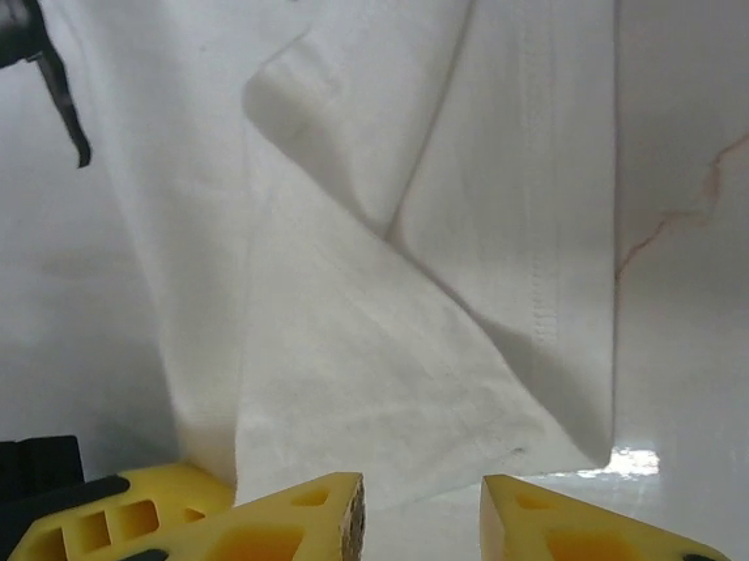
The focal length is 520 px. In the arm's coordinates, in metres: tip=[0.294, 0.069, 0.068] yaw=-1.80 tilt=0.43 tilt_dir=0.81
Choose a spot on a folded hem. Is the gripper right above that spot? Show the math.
Folded hem: at (564, 263)
Spot straight below the gripper: (494, 391)
Offset right in the picture ~ 0.016 m
Offset up in the picture ~ 0.037 m
Picture right, in the arm's axes = (cos(yaw), sin(yaw)) = (cos(-1.80), sin(-1.80)) = (-0.227, -0.974)
Picture up, in the arm's axes = (-sin(yaw), cos(yaw)) = (0.974, -0.227)
Move = offset right * picture right + offset up * picture up = 0.016 * (-0.227, -0.974) + 0.037 * (0.974, -0.227) = (0.032, -0.024) m
Target = tip + move = (0.294, 0.069) + (0.032, -0.024) = (0.326, 0.045) m
Length of the move = sqrt(0.032**2 + (-0.024)**2) = 0.040 m
Lined up (within 0.02 m)? 0.040 >= 0.02, so no
